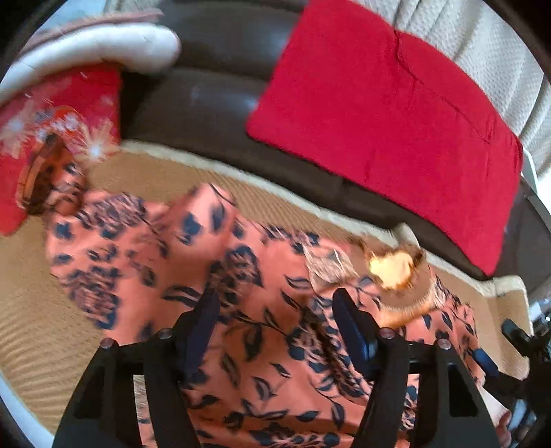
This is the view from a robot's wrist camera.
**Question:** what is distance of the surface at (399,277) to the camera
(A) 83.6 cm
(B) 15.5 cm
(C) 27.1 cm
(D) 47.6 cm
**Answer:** (C) 27.1 cm

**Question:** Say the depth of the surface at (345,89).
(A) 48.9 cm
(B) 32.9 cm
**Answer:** (B) 32.9 cm

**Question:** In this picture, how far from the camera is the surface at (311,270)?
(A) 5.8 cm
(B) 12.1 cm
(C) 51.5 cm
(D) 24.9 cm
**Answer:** (D) 24.9 cm

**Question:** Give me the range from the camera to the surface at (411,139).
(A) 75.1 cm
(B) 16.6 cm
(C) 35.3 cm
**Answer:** (C) 35.3 cm

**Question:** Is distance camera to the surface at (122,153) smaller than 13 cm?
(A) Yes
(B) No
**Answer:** (B) No

